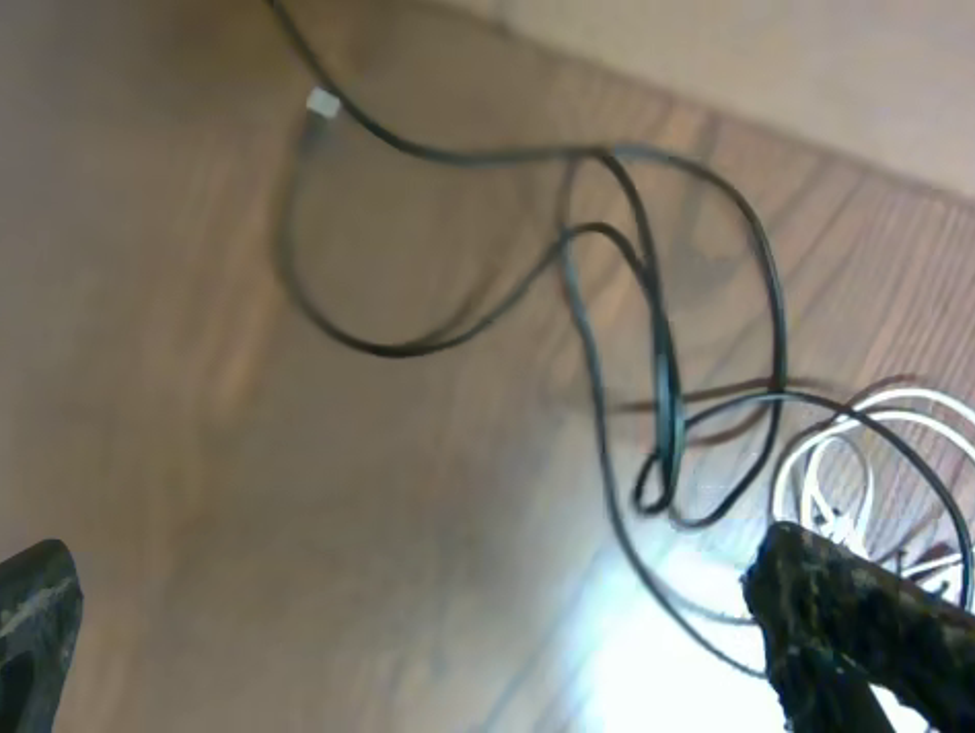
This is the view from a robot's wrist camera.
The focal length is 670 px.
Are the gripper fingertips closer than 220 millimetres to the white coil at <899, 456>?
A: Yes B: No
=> B
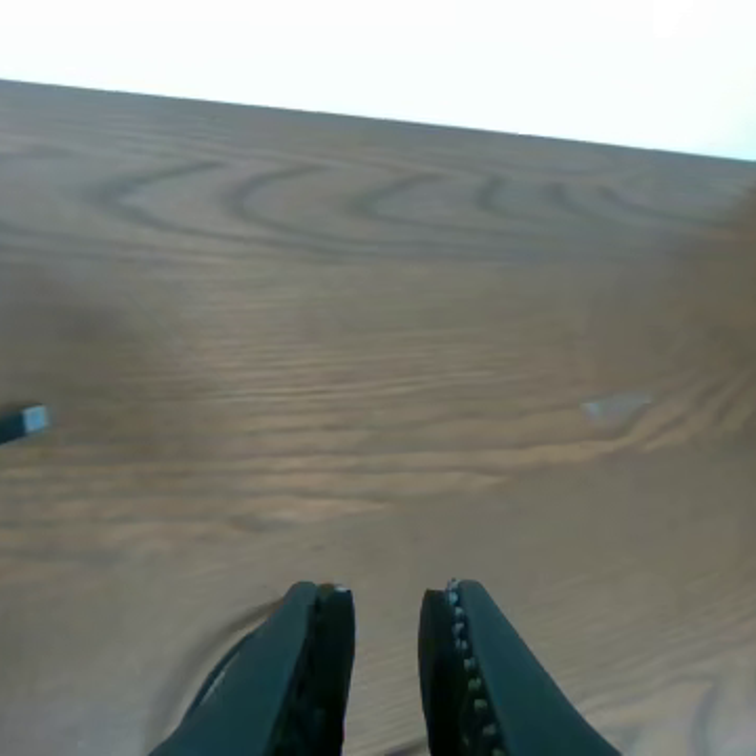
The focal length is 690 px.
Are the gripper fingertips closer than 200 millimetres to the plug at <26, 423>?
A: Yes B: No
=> B
